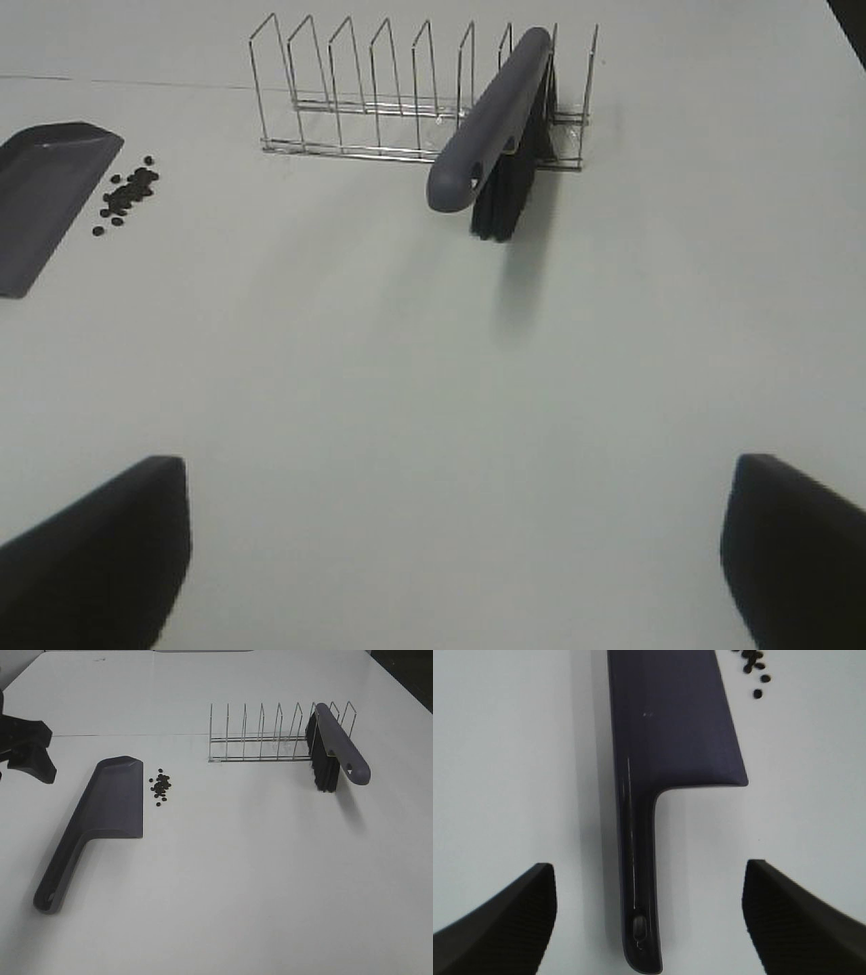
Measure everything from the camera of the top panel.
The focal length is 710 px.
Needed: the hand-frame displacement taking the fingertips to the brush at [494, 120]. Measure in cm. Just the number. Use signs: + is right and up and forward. (3.2, 2.6, 38.4)
